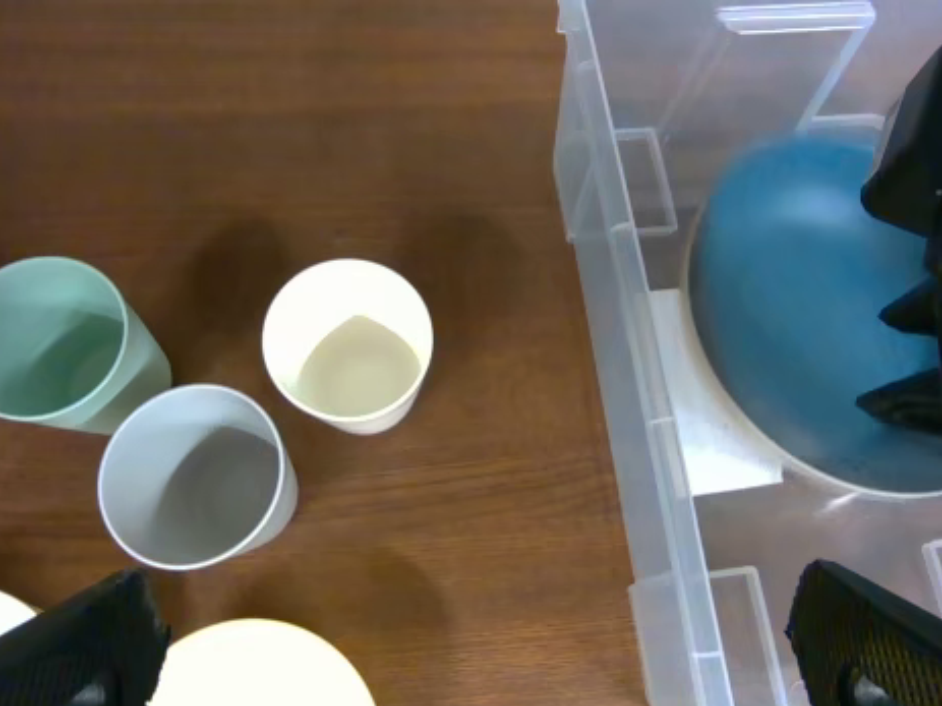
Question: wrist camera: gripper needs up or down to point at the container at <700, 78>? Tell me briefly.
Answer: Should be up.

Question: For alignment with the container at <700, 78>, what lateral step should the arm take? Tell me briefly.
Answer: Should be 13 centimeters right.

Question: How big is the sideways gap from the hand to the pale green cup at <60, 365>, and which way? Tell me briefly.
Answer: Just about 23 centimeters left.

Question: Should the TCP slide left or right to align with the small cream round cup at <194, 475>? Tell me briefly.
Answer: From what I can see, left.

Question: How far is the small cream round cup at <194, 475> in front of your fingers, counting only the gripper's forward direction? Tell me briefly.
Answer: Approximately 21 centimeters.

